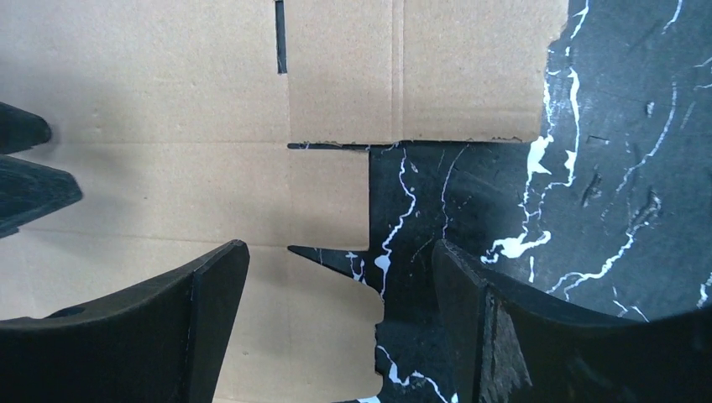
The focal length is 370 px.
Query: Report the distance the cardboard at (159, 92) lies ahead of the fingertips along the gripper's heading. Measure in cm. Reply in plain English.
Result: The gripper's remaining advance to be level with the cardboard at (159, 92) is 7.2 cm.
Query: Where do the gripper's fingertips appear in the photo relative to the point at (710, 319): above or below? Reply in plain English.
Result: The gripper's fingertips appear above the point at (710, 319) in the photo.
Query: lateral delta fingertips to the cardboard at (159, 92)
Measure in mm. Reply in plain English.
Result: The lateral shift required before the jaws line up with the cardboard at (159, 92) is 87 mm to the left.
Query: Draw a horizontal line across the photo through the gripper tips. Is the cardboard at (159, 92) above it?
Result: Yes.
